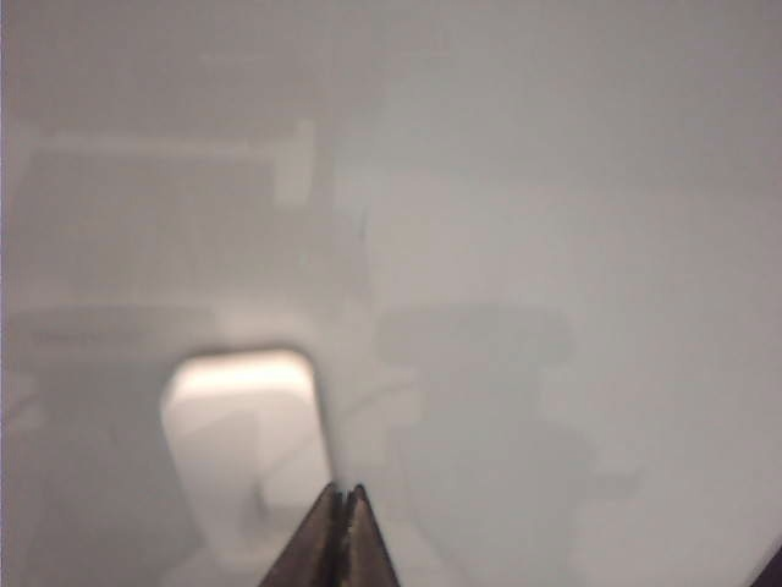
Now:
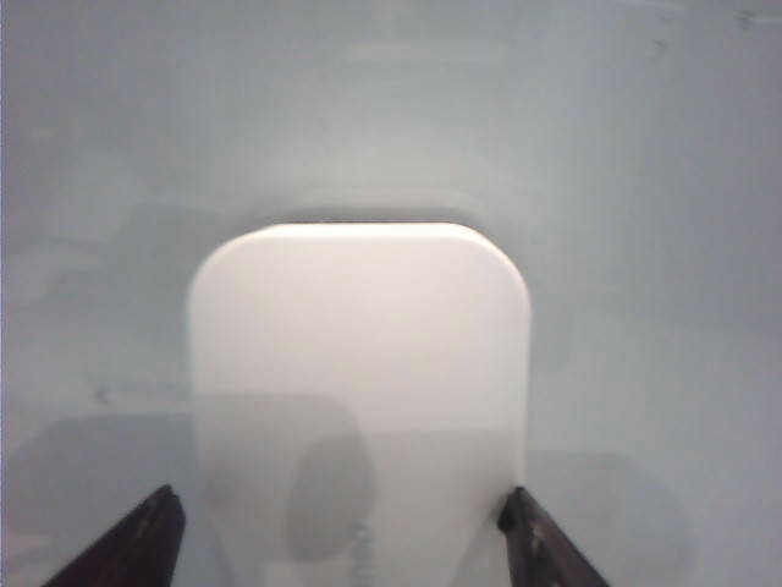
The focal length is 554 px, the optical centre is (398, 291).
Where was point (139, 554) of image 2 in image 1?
on the gripper
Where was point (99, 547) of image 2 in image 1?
on the gripper
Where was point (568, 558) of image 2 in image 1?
on the gripper
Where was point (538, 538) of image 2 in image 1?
on the gripper
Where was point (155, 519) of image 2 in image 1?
on the gripper
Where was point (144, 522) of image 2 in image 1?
on the gripper
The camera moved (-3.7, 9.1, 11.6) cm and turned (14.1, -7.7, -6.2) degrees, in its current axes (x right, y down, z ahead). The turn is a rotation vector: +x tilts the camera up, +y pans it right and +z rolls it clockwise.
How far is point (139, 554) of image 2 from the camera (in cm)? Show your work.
Same point in image 1: it moves with the camera, so can't triangulate
Estimated depth ≈ 8.9 cm
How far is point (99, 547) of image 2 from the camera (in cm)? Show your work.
Same point in image 1: it moves with the camera, so can't triangulate
Estimated depth ≈ 8.2 cm
